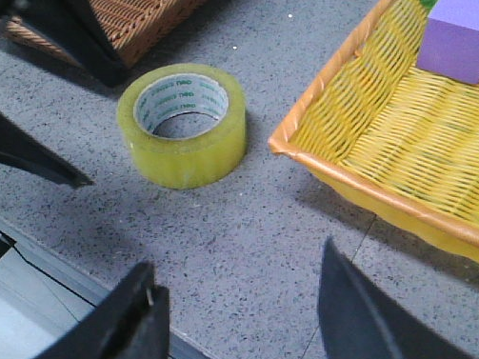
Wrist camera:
> Side offset from my fingertips to the yellow basket at (434, 151)? Report lengths in centimetres. Leave out the unit. Count right as positive.
16.7
> What's the z-distance of the yellow basket at (434, 151) from the camera? Report lengths in centimetres. Leave out the unit.
39.8
> How far is the tape from the end effector fingertips? Report lengths in centimetres. Leave out the unit.
33.9
